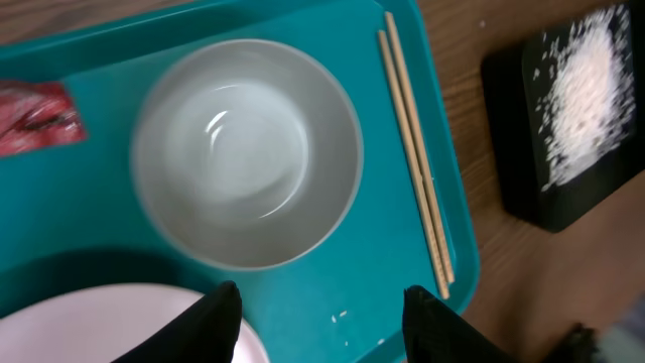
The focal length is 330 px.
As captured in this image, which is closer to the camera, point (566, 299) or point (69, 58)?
point (69, 58)

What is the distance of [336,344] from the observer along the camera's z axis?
0.873ft

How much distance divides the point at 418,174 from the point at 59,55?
0.245 metres

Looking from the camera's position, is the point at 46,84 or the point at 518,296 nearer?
the point at 46,84

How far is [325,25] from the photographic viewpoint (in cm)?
22.6

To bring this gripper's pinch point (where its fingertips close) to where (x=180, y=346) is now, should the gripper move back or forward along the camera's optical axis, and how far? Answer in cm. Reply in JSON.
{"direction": "back", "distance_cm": 3.6}

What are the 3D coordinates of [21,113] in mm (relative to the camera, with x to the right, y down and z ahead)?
(-141, -32, 152)

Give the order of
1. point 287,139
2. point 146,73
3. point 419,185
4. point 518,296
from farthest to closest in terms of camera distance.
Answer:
1. point 518,296
2. point 419,185
3. point 287,139
4. point 146,73

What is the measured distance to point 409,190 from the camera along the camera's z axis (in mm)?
277

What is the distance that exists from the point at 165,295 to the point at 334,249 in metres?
0.120

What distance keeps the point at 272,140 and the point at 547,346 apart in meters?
0.436

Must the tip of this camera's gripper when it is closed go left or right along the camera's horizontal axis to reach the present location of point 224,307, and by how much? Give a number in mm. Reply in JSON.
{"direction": "left", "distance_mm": 23}

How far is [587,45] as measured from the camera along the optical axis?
1.165 feet

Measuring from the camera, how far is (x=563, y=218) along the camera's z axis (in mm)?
322

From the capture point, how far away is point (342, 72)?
0.774 feet

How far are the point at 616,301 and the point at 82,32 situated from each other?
0.669 meters

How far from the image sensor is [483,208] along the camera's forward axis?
1.058ft

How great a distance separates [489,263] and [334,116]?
24.9 cm

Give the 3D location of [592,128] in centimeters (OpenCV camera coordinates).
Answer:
(31.4, -6.3, 37.8)

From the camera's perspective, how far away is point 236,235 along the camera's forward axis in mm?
200

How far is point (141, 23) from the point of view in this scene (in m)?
0.170

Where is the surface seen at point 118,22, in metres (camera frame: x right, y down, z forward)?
(-0.106, -0.082, 0.167)

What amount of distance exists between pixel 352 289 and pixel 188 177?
6.07 inches

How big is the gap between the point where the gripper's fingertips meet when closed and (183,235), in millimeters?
101

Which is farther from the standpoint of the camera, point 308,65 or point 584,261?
point 584,261

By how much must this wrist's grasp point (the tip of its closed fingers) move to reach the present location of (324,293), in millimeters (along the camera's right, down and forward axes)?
(1, 53, 160)

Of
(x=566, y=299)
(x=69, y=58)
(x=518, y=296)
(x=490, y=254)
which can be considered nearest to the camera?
(x=69, y=58)
